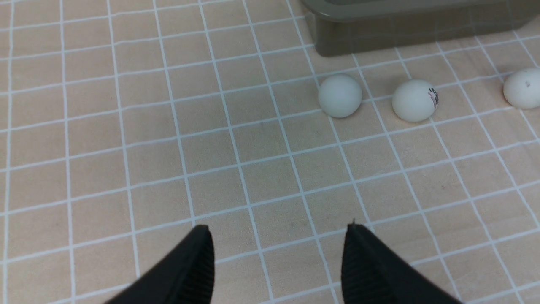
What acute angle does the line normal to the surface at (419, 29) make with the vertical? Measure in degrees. 74°
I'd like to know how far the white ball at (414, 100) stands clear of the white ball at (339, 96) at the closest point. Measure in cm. 3 cm
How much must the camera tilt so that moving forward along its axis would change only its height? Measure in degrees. 26°
